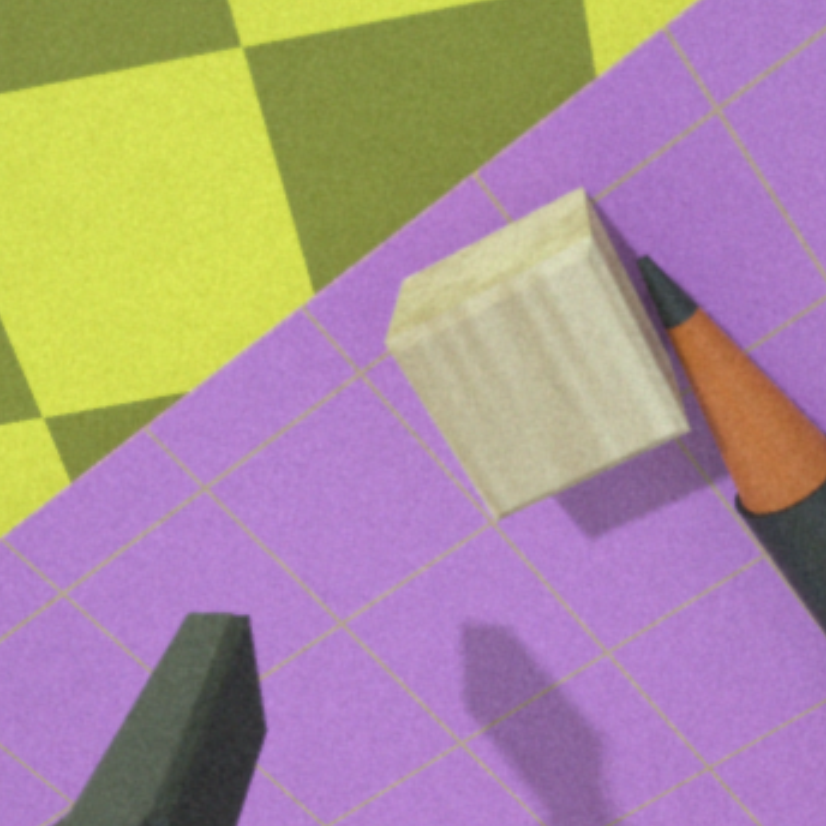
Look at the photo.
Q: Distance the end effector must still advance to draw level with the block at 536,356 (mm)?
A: 22
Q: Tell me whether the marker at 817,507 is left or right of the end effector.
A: right
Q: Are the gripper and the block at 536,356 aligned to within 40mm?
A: yes
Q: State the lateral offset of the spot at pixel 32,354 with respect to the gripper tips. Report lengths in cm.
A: 6.8 left
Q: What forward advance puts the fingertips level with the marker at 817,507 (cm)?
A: 3.1
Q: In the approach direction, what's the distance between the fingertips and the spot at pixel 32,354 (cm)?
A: 4.9
